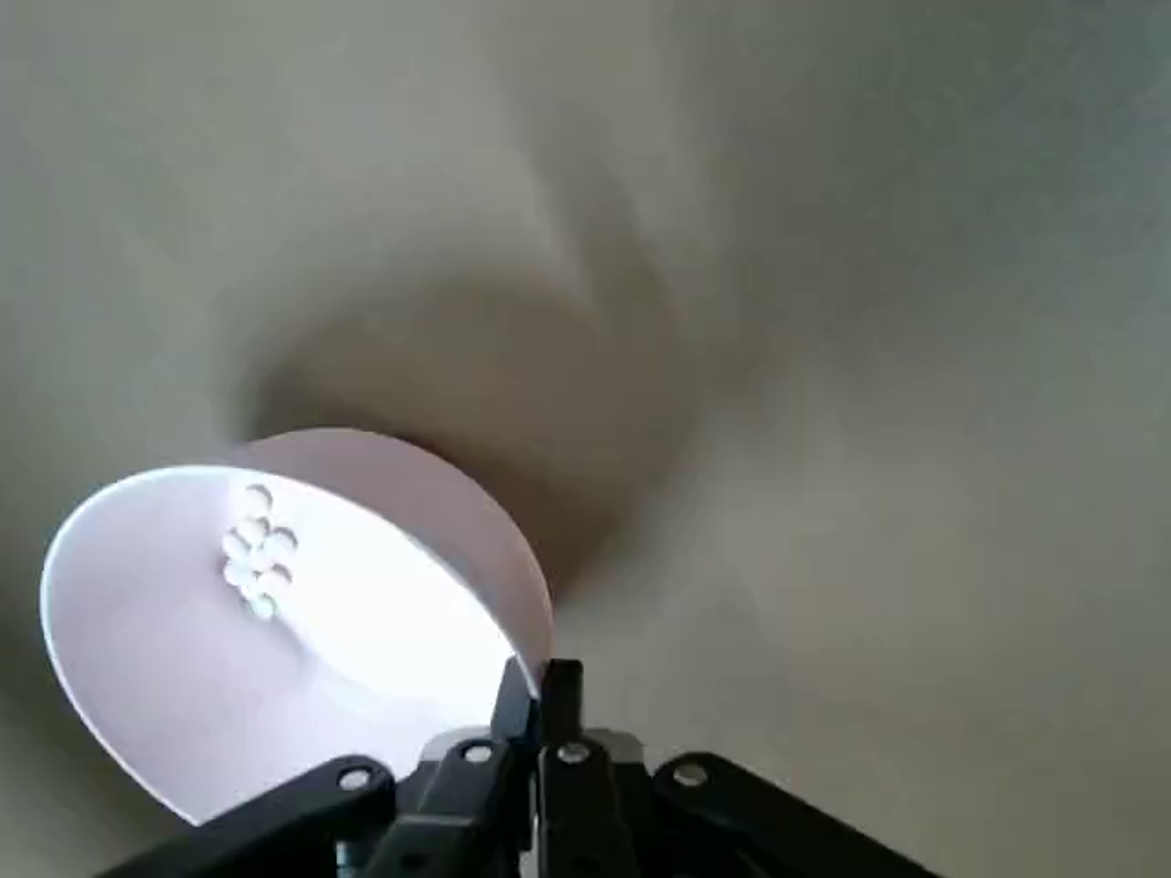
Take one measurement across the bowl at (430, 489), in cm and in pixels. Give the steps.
True size ≈ 10.7 cm
Opposite edges: (60, 682), (531, 553)
Size in pixels = sqrt((531 - 60)^2 + (682 - 553)^2) = 488 px
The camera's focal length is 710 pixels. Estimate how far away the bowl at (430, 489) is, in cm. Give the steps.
Depth = focal length * true size / size in pixels = 710 * 10.7 / 488 = 15.6 cm
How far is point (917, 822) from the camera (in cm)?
22.3
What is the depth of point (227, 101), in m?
0.15
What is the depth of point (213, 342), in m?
0.18
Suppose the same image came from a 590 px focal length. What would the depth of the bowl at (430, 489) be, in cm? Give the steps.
Depth = focal length * true size / size in pixels = 590 * 10.7 / 488 = 12.9 cm
